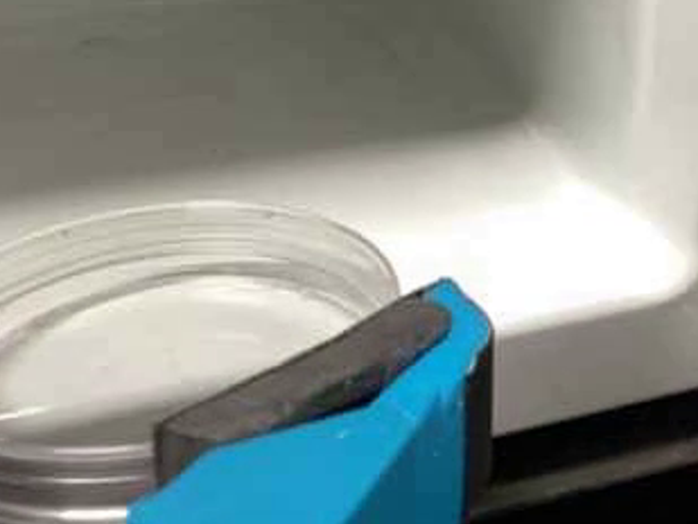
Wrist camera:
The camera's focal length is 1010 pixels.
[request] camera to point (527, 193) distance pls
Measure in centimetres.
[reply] 33.1
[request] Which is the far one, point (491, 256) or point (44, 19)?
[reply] point (44, 19)
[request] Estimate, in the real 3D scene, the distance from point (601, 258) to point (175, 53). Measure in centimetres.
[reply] 25.2
